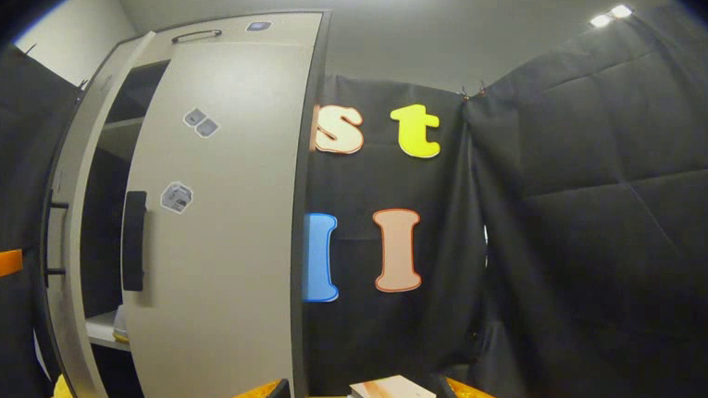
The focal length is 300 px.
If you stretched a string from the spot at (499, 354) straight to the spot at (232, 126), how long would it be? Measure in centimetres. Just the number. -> 109.5
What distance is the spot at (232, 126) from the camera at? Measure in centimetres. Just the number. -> 39.3
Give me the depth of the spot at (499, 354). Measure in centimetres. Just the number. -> 82.1
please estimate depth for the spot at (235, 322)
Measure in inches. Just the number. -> 13.5
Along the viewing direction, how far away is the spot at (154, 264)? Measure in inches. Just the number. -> 12.6
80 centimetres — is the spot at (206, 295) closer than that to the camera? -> yes
